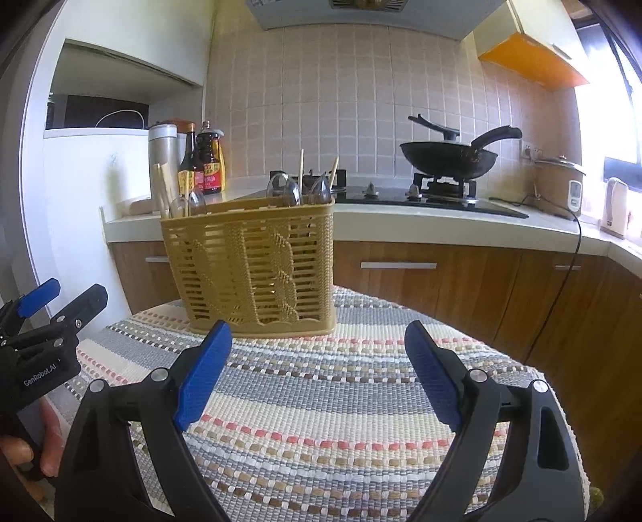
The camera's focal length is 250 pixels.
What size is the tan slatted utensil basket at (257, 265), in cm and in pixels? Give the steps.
True size ≈ 16.2 cm
Edge pixels: (246, 198), (250, 338)
Apparent size = sqrt((250 - 246)^2 + (338 - 198)^2) = 140 px
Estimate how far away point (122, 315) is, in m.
0.51
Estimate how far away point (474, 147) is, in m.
0.47
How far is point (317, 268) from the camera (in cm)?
23.8
